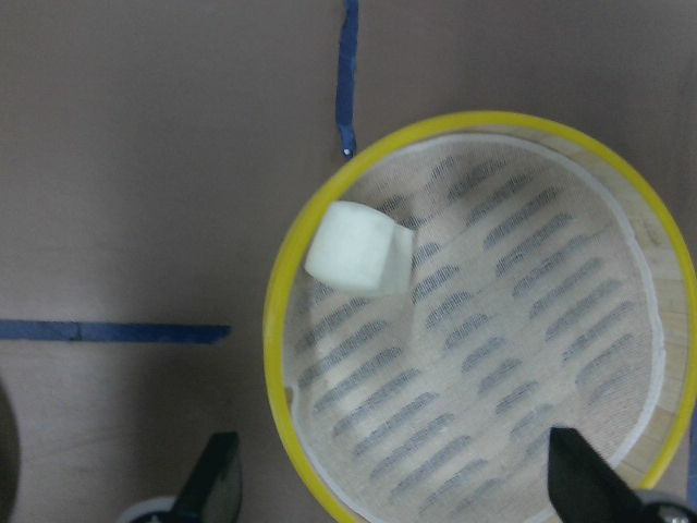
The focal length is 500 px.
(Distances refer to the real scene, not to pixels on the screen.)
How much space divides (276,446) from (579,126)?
261 millimetres

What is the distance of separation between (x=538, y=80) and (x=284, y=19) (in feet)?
0.500

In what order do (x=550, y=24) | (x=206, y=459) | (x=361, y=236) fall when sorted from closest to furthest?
(x=206, y=459) → (x=361, y=236) → (x=550, y=24)

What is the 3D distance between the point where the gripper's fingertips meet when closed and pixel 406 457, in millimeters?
122

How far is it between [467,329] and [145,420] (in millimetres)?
182

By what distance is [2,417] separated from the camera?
26.1cm

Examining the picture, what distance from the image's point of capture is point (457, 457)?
0.905 feet

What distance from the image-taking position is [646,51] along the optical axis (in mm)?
314

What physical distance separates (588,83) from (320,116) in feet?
0.545

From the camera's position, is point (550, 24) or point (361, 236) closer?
point (361, 236)

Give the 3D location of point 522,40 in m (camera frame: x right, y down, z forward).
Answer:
(0.101, -0.132, 0.299)

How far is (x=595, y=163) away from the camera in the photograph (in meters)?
0.256

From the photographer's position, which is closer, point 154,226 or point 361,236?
point 361,236

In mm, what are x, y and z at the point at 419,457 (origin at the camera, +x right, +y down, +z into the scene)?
(37, 105, 273)

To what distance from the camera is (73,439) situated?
0.267 m

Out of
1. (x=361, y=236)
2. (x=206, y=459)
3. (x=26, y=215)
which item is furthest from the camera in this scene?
(x=26, y=215)

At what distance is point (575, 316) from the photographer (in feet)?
0.936

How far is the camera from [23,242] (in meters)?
0.260

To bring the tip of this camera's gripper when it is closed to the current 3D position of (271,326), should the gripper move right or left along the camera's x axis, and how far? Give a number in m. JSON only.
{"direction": "left", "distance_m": 0.047}

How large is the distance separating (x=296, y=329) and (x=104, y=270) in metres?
0.109

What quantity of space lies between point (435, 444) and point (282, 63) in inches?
8.82

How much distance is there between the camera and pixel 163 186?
10.63 inches

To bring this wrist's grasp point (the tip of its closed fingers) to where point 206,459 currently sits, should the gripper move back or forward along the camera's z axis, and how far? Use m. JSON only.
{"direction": "back", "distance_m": 0.032}

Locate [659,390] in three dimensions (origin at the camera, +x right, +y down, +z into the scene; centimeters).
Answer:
(16.2, 6.7, 26.5)

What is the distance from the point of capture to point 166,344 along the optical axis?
27.3 centimetres

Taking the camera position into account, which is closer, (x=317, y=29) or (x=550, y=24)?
(x=317, y=29)

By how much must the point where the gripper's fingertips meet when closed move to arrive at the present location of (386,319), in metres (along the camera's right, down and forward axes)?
(0.006, -0.027, 0.109)
